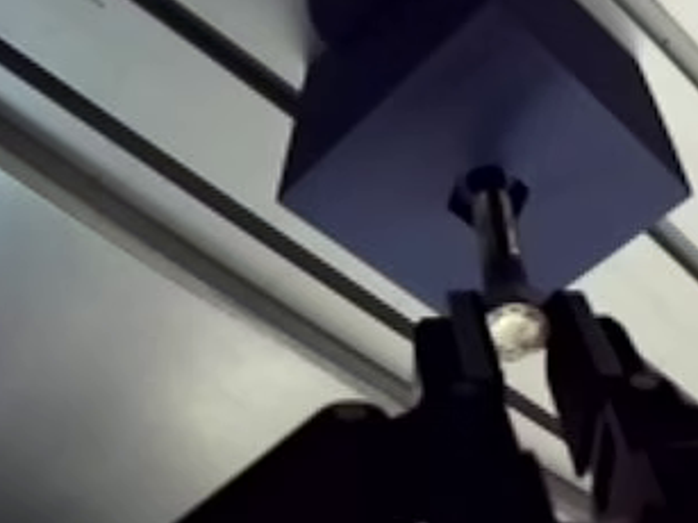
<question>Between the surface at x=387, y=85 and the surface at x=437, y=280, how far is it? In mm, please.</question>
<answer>57mm</answer>
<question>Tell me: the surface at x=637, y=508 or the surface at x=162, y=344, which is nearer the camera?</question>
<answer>The surface at x=637, y=508</answer>
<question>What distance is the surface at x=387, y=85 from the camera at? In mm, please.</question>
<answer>199mm</answer>
